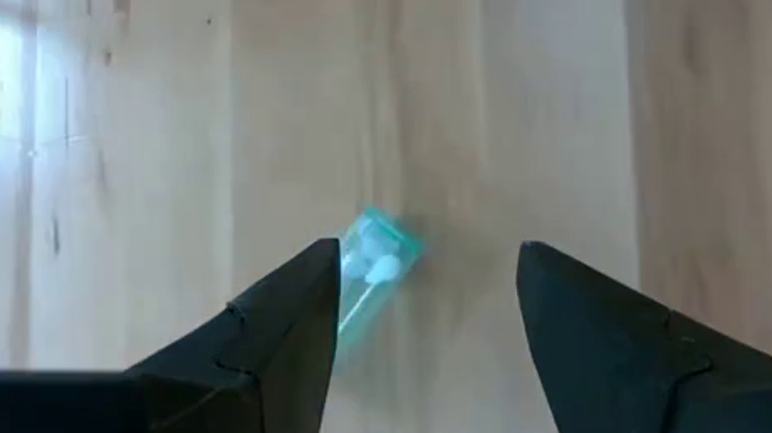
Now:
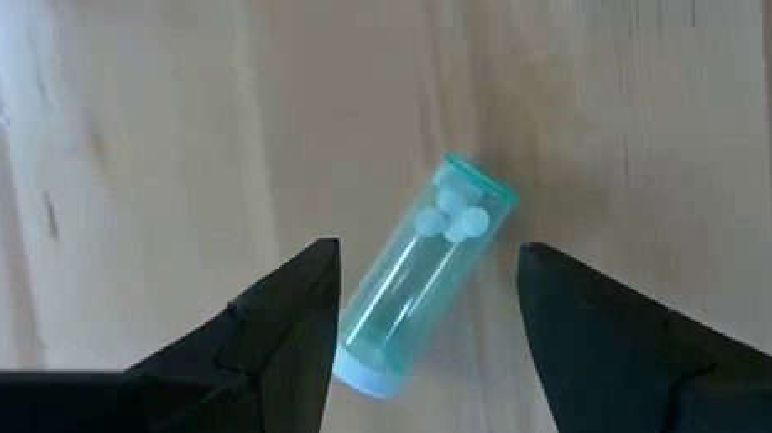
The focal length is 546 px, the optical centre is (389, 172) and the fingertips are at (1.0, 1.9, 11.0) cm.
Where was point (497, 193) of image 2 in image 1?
[408, 245]
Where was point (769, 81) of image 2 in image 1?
[632, 165]
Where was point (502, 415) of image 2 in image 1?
out of view
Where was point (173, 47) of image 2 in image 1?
[173, 106]
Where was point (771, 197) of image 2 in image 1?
[633, 260]
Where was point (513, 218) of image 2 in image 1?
[419, 266]
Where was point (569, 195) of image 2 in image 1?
[468, 249]
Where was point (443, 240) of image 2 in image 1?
[363, 281]
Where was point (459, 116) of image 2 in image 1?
[386, 180]
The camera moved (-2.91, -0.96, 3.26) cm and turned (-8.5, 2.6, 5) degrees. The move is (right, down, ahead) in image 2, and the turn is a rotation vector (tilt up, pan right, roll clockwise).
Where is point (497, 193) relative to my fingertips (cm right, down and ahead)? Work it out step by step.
In image 1: (408, 245)
Lens distortion: small
Without the rotation = (408, 245) rotated by (8.5, -2.6, -5) degrees = (386, 163)
Parallax in x = 386 - 497 = -111 px
Pixels from centre = 386 - 389 = -3 px
Depth = (focal length * move right - pixels from centre * move ahead) / parallax = (546 * (-2.91) - (-3) * 3.26) / (-111) = (-1588.86 - (-9.78)) / (-111) = -1579.08 / (-111) = 14.2 cm
Right of the camera = (x - centre x) * depth / focal length = (497 - 389) * 14.2 / 546 = 2.8 cm
Down from the camera = (y - centre y) * depth / focal length = (193 - 172) * 14.2 / 546 = 0.5 cm
Offset = (right, down, depth) - fingertips = (2.8, 0.5, 14.2) - (1.0, 1.9, 11.0) = (1.8, -1.4, 3.2) cm
Between the fingers? no
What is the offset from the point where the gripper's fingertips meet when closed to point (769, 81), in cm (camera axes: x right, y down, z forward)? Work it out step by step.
In image 1: (632, 165)
Lens distortion: small
Without the rotation = (632, 165) rotated by (8.5, -2.6, -5) degrees = (601, 64)
Parallax in x = 601 - 769 = -168 px
Pixels from centre = 601 - 389 = 212 px
Depth = (focal length * move right - pixels from centre * move ahead) / parallax = (546 * (-2.91) - 212 * 3.26) / (-168) = (-1588.86 - 691.12) / (-168) = -2279.98 / (-168) = 13.6 cm
Right of the camera = (x - centre x) * depth / focal length = (769 - 389) * 13.6 / 546 = 9.5 cm
Down from the camera = (y - centre y) * depth / focal length = (81 - 172) * 13.6 / 546 = -2.3 cm
Offset = (right, down, depth) - fingertips = (9.5, -2.3, 13.6) - (1.0, 1.9, 11.0) = (8.5, -4.2, 2.6) cm
Between the fingers? no
